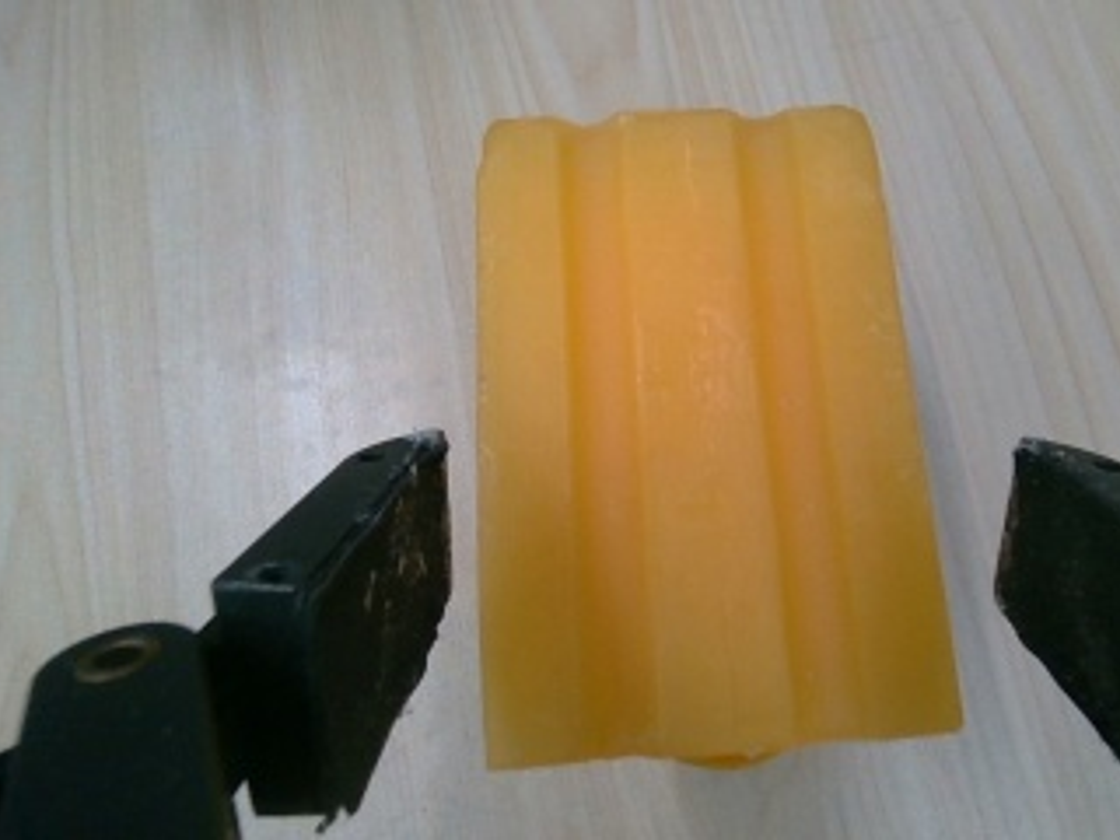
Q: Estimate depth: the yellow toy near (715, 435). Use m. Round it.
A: about 0.12 meters
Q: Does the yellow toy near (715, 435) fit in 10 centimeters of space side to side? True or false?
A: true
